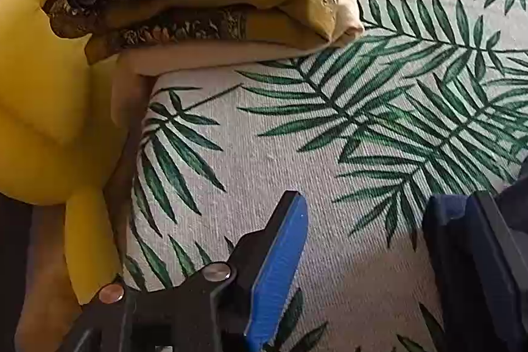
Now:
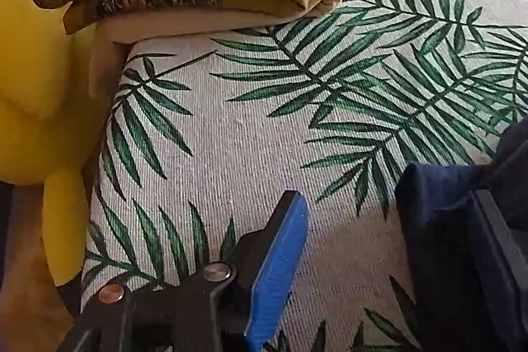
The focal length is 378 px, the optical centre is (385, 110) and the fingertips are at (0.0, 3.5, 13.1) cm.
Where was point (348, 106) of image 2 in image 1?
[375, 139]
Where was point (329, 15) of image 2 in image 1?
[352, 45]
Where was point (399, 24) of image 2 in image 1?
[421, 53]
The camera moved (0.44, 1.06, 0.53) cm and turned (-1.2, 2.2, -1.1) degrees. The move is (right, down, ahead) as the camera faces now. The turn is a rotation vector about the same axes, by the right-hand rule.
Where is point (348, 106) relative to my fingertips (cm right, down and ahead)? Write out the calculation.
Same point in image 1: (375, 139)
Lens distortion: small
Corrected for the turn = (375, 139) rotated by (1.2, -2.2, 1.1) degrees = (360, 131)
Shift in y = 131 - 106 = 25 px
Pixels from centre = 131 - 110 = 21 px
Depth = (focal length * move down - pixels from centre * move ahead) / shift = (378 * 1.06 - 21 * 0.53) / 25 = (400.68 - 11.13) / 25 = 389.55 / 25 = 15.6 cm
Right of the camera = (x - centre x) * depth / focal length = (348 - 385) * 15.6 / 378 = -1.5 cm
Down from the camera = (y - centre y) * depth / focal length = (106 - 110) * 15.6 / 378 = -0.2 cm
Offset = (right, down, depth) - fingertips = (-1.5, -0.2, 15.6) - (0.0, 3.5, 13.1) = (-1.5, -3.7, 2.5) cm
Between the fingers? no
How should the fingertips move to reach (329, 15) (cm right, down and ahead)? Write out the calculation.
Same point in image 1: (352, 45)
Lens distortion: too large to triangulate
Depth: about 19.4 cm
Right of the camera: about -3.0 cm
Down from the camera: about -5.0 cm
Offset = (right, down, depth) - fingertips = (-3.0, -5.0, 19.4) - (0.0, 3.5, 13.1) = (-3.0, -8.5, 6.3) cm
Between the fingers? no
